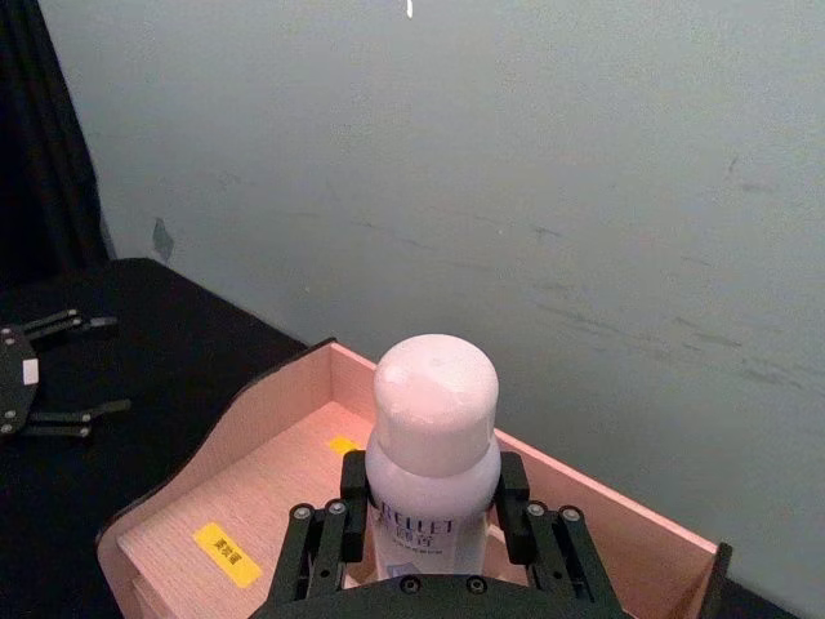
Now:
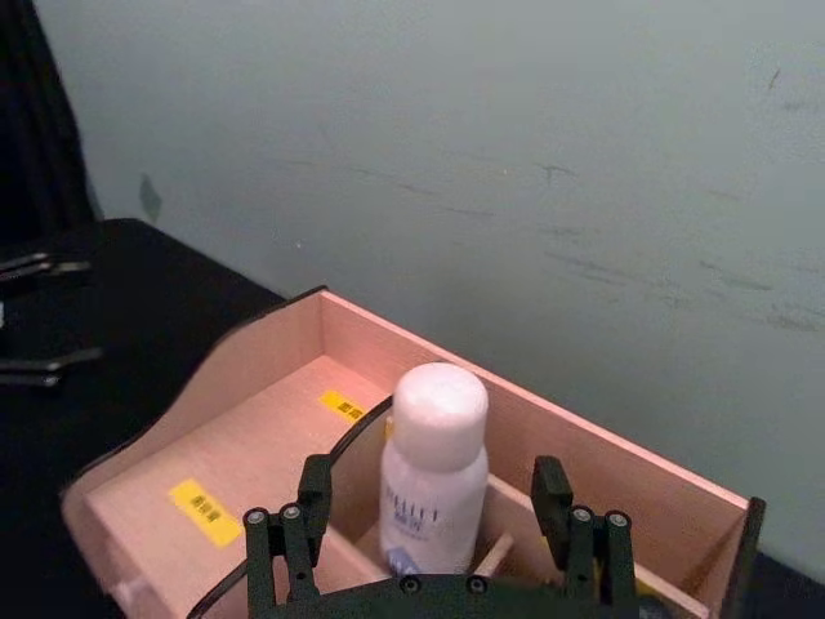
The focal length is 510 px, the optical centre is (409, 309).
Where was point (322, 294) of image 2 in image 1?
[332, 346]
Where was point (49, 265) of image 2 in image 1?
[81, 320]
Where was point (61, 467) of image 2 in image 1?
[85, 507]
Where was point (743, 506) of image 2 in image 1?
[711, 550]
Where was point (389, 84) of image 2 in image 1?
[393, 149]
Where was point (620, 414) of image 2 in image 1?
[610, 455]
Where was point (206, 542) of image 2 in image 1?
[230, 583]
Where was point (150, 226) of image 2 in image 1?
[163, 266]
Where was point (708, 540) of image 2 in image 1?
[684, 581]
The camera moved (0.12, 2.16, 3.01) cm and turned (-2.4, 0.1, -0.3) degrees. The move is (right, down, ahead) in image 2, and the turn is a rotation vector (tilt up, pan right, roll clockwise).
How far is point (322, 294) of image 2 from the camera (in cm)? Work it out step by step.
In image 1: (332, 346)
Lens distortion: small
With the camera's turn undone = (332, 346) rotated by (2.4, -0.1, 0.3) degrees = (331, 324)
Parallax in y = 324 − 294 = 30 px
Pixels from centre = 324 − 309 = 15 px
Depth = (focal length × move down − pixels from centre × move ahead) / parallax = (510 × 2.16 − 15 × 3.01) / 30 = (1101.6 − 45.15) / 30 = 1056.45 / 30 = 35.2 cm
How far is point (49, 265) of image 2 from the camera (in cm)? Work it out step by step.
In image 1: (81, 320)
Lens distortion: small
With the camera's turn undone = (81, 320) rotated by (2.4, -0.1, 0.3) degrees = (80, 297)
Parallax in y = 297 − 265 = 32 px
Pixels from centre = 297 − 309 = -12 px
Depth = (focal length × move down − pixels from centre × move ahead) / parallax = (510 × 2.16 − (-12) × 3.01) / 32 = (1101.6 − (-36.12)) / 32 = 1137.72 / 32 = 35.6 cm
